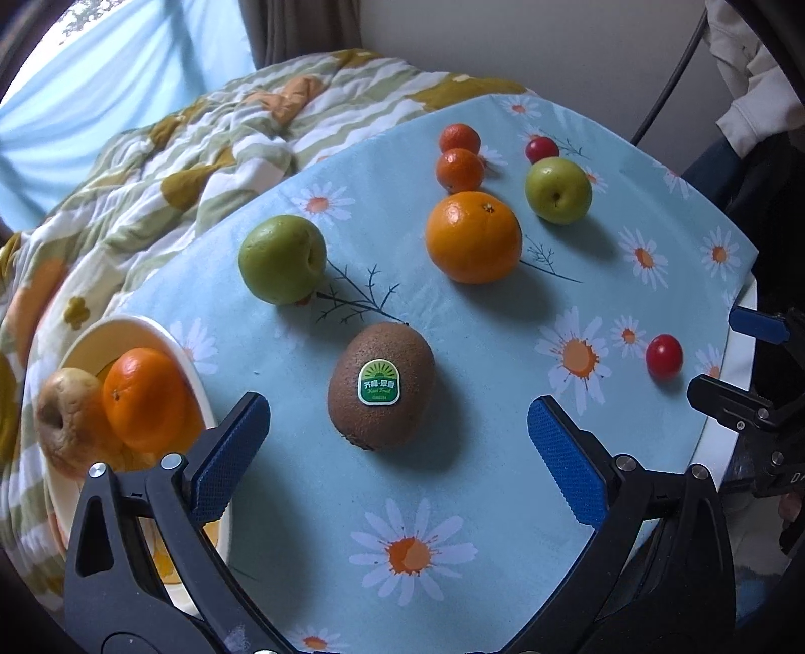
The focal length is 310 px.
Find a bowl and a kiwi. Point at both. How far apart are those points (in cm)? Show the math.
Bowl: at (189, 371), depth ≈ 13.0 cm
Kiwi: at (381, 385), depth ≈ 13.1 cm
Difference in the image plane ≈ 10.0 cm
Depth difference = 13.1 − 13.0 = 0.1 cm
Straight-line distance = √(difference in the image plane² + depth difference²) = √(10.0² + 0.1²) = 10.0 cm
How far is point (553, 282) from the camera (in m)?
0.198
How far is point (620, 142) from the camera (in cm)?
24.4
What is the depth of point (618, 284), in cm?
19.8
